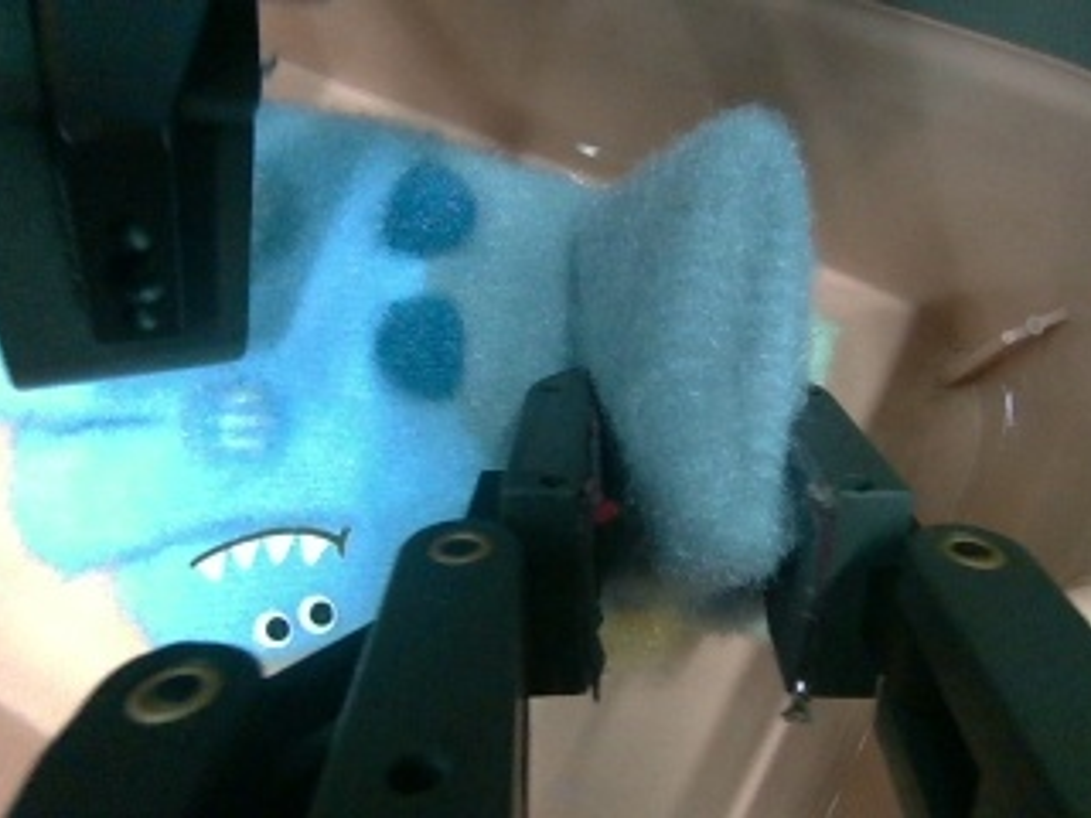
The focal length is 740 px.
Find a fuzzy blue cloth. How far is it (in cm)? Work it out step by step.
Position in the image: (393, 359)
Opposite edges: (12, 427), (807, 301)
Apparent size = √((807 - 12)² + (427 - 301)²) = 805 px
Actual size ≈ 10.1 cm
Distance from the camera = focal length × actual size / apparent size = 740 × 10.1 / 805 = 9.3 cm
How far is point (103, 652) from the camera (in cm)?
17.5
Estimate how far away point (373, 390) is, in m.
0.09
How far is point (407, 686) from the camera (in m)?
0.05
